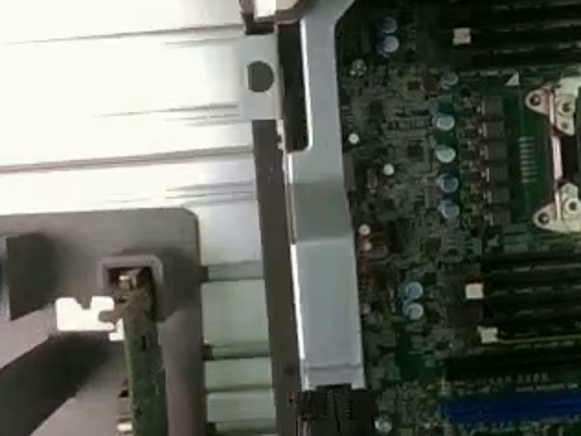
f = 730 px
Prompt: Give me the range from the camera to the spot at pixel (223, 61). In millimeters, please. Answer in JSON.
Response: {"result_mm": 363}

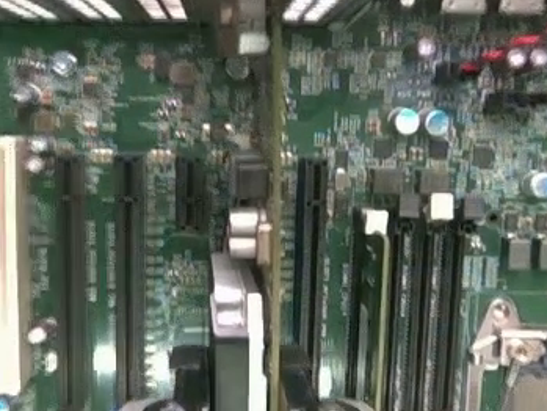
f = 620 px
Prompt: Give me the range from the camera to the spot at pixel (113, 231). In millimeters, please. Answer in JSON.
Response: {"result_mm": 212}

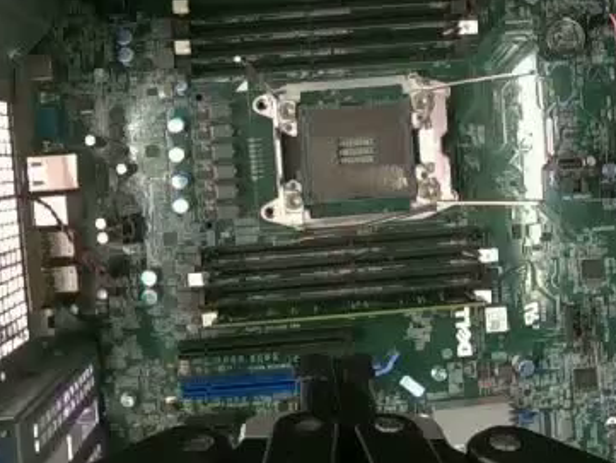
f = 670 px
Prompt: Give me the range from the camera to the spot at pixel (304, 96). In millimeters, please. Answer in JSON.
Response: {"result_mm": 350}

